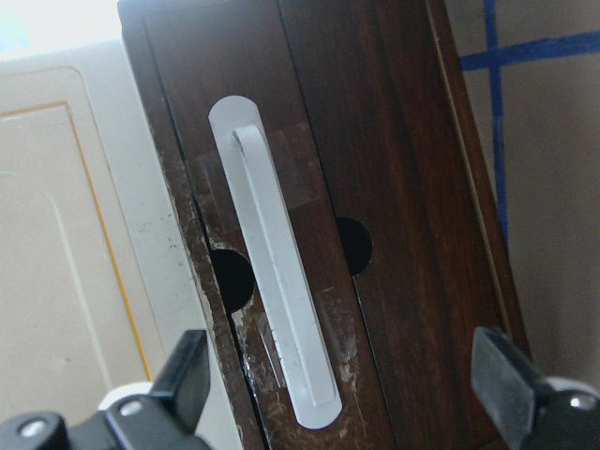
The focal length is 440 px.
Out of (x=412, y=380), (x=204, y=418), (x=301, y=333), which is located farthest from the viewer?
(x=412, y=380)

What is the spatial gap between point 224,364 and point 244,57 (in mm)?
181

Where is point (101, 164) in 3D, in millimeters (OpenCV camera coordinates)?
(-117, -33, 249)

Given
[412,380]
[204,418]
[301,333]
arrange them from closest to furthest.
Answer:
1. [301,333]
2. [204,418]
3. [412,380]

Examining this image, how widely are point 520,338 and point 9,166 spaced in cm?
34.0

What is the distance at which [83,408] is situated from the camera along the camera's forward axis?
9.75 inches

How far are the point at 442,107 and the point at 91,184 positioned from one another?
0.732 ft

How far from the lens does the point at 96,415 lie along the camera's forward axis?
0.100 m

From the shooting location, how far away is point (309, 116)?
270 millimetres

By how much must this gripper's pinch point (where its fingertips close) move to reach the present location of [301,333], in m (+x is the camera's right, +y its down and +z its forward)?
(-0.015, 0.020, 0.076)

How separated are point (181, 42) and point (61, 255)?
138mm

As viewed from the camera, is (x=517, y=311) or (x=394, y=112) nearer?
(x=394, y=112)

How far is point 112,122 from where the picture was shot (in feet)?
0.821

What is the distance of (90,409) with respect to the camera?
0.249 meters

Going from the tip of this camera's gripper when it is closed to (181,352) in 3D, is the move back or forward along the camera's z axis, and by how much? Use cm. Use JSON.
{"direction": "back", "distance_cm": 3.5}

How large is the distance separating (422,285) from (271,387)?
0.116 meters

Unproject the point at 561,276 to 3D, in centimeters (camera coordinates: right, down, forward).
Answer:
(15.4, 3.2, 26.6)

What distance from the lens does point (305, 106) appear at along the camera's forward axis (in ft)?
0.884

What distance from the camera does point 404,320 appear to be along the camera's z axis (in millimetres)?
287

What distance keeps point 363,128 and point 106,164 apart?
155mm

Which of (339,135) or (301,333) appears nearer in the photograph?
(301,333)

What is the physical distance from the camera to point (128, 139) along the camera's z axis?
0.252 m

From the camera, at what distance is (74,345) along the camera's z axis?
9.73 inches

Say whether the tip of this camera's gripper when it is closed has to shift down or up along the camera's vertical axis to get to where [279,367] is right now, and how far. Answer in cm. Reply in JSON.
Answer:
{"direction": "down", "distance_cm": 4.8}

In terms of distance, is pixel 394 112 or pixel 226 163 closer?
pixel 226 163

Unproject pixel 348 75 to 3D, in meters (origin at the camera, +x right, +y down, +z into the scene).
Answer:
(0.026, -0.093, 0.276)

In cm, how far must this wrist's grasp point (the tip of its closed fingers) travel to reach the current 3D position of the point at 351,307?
12.0
